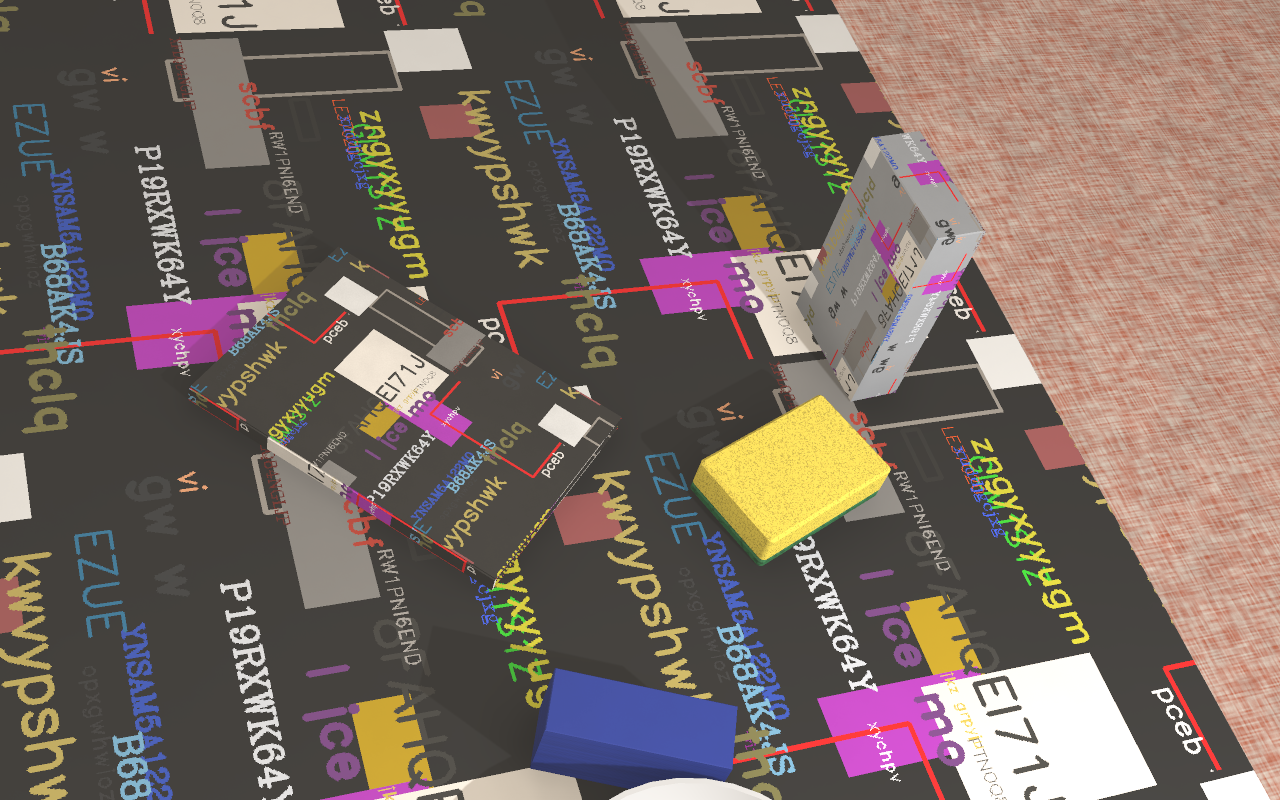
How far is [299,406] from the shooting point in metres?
1.013

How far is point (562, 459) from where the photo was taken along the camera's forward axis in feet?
3.390

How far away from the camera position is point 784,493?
103.3 cm

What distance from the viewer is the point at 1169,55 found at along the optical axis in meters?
2.578

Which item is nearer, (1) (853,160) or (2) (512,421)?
(2) (512,421)

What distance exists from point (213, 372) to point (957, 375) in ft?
1.691

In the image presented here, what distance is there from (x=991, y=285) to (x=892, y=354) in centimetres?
111.5

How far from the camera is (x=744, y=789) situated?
0.888m

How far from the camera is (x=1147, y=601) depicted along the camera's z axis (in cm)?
108.5

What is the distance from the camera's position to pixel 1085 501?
3.694 feet

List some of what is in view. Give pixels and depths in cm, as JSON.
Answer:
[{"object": "box", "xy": [888, 264], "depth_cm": 105.8}, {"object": "sponge", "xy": [789, 479], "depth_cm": 104.0}]

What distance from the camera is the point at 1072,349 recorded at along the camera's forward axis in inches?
83.87

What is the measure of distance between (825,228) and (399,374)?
36.6 centimetres

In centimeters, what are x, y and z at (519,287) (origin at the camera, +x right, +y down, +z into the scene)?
(-8.3, -7.8, 112.9)

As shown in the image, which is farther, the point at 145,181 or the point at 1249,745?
the point at 1249,745

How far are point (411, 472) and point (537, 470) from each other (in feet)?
0.258

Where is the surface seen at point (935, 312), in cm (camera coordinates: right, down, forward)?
(19.4, -5.8, 107.7)
